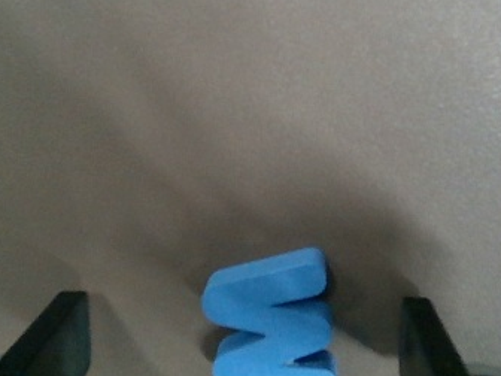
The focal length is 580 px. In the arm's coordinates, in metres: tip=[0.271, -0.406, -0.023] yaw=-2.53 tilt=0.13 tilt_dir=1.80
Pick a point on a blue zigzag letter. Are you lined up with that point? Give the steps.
Blue zigzag letter: pixel (275, 357)
Going straight down, the gripper lands at: (245, 329)
Offset right in the picture: about 0.010 m
Offset up in the picture: about 0.005 m (measured in the arm's xy plane; from this camera angle, the point appears below the landing spot)
Picture right, in the arm's axes = (cos(yaw), sin(yaw)) = (cos(-2.53), sin(-2.53)) = (-0.819, -0.574)
Picture up, in the arm's axes = (-sin(yaw), cos(yaw)) = (0.574, -0.819)
Move = offset right * picture right + offset up * picture up = 0.010 * (-0.819, -0.574) + 0.005 * (0.574, -0.819) = (-0.005, -0.010) m
New position = tip + move = (0.271, -0.406) + (-0.005, -0.010) = (0.266, -0.416) m
Distance to move = sqrt((-0.005)^2 + (-0.010)^2) = 0.011 m
Lined up (within 0.02 m)? 0.011 < 0.02, so yes
